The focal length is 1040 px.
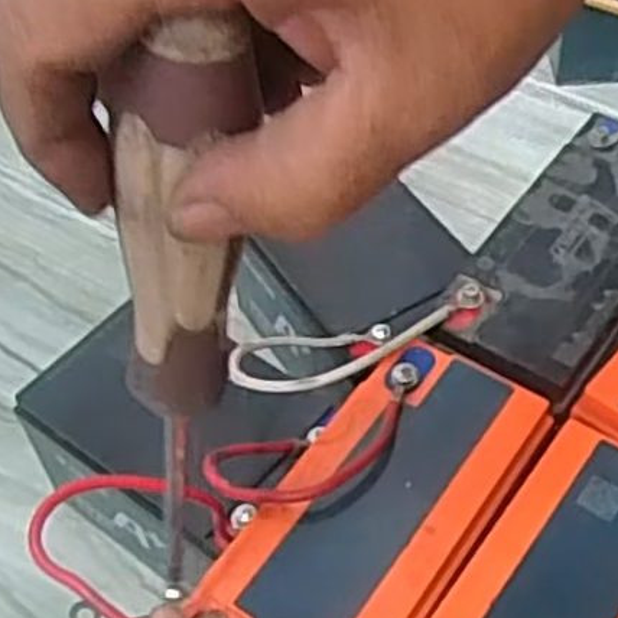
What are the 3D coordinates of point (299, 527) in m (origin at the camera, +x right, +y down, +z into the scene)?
(-0.004, 0.086, 0.405)

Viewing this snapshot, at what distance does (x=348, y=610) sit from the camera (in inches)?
15.09

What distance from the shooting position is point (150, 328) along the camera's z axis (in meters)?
0.259

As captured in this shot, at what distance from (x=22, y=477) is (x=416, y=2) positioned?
1.678 ft

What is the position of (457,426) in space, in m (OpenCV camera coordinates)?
(0.062, 0.049, 0.430)

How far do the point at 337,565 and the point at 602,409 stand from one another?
0.132 m

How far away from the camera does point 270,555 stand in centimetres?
39.7

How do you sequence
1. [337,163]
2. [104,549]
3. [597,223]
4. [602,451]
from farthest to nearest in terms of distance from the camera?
[104,549] > [597,223] > [602,451] > [337,163]

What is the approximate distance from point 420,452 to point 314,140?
244mm

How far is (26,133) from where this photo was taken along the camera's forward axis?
0.213 meters

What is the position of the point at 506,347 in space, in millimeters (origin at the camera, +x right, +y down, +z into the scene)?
(87, 17, 455)

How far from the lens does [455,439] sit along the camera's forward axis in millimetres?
427

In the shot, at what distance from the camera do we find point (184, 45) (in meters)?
0.205

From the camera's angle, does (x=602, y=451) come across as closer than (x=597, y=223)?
Yes

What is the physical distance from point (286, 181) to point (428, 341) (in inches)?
10.54

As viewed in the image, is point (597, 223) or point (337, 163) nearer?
point (337, 163)

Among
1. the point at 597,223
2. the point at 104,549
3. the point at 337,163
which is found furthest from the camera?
the point at 104,549

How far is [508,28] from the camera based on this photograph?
19.7cm

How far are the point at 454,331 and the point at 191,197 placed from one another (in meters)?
0.269

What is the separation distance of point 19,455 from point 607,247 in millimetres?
378

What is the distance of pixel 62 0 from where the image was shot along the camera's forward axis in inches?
7.66

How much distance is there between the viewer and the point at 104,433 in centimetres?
55.2

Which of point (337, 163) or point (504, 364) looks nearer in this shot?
point (337, 163)
